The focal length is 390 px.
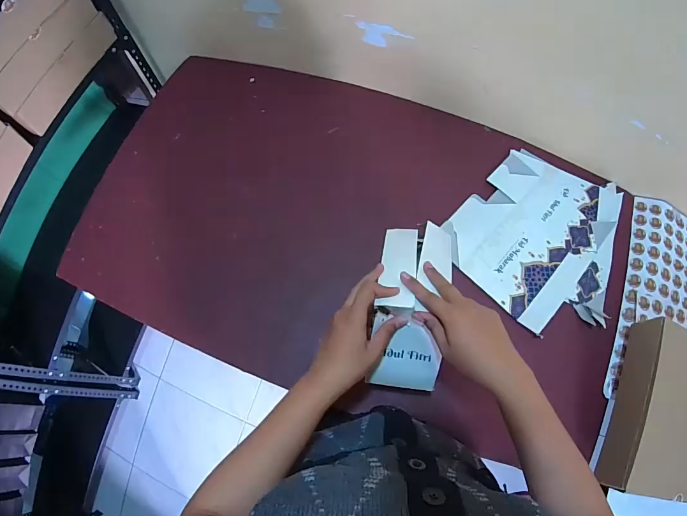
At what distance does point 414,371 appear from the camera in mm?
499

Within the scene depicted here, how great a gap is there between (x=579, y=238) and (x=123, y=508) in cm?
187.3

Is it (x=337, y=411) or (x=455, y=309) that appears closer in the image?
(x=455, y=309)

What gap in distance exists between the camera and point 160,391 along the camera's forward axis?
1.402 metres

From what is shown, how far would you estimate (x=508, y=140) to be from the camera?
2.519ft

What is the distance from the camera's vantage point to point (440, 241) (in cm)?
56.0

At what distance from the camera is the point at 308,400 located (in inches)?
16.17

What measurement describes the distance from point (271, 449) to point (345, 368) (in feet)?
0.407

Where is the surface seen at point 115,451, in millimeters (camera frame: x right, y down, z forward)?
(-983, 770, 1288)

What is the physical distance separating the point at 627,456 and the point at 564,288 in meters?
0.332

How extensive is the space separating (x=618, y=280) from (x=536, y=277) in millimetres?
206

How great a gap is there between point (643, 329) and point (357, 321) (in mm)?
534

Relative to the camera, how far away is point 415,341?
486 millimetres

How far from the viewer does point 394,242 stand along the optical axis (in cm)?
56.2

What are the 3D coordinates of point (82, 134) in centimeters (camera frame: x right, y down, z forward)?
(-92.8, -46.1, 111.6)

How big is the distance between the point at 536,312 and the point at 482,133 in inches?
15.60

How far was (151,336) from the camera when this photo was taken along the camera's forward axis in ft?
4.941

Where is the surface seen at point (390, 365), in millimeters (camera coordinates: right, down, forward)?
(61, 142, 502)

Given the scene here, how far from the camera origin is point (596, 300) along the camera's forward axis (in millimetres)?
639
